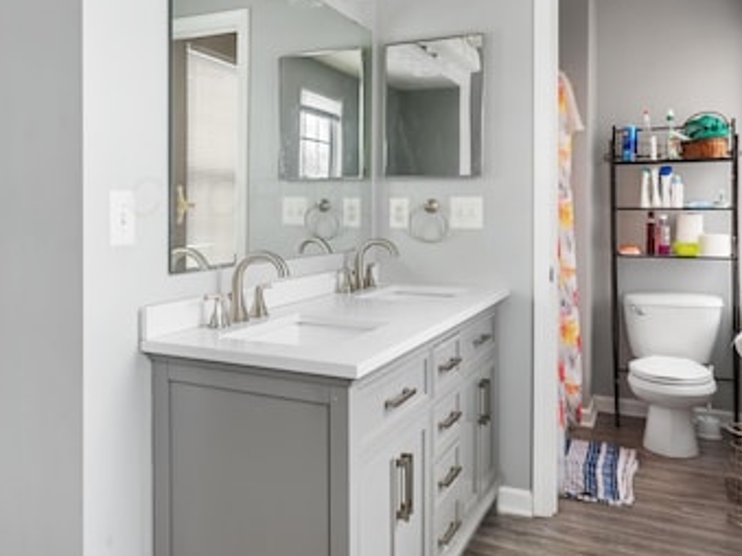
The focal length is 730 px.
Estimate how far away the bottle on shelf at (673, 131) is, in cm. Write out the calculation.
Edge pixels: (672, 109), (672, 159)
Physical size: about 26.1 cm
Apparent size = 159 - 109 = 50 px
Distance from the camera = focal length * physical size / apparent size = 730 * 26.1 / 50 = 381.1 cm
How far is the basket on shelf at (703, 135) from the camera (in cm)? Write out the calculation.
Edge pixels: (681, 135), (732, 135)
Physical size: about 26.2 cm
Apparent size = 732 - 681 = 51 px
Distance from the camera = focal length * physical size / apparent size = 730 * 26.2 / 51 = 375.0 cm
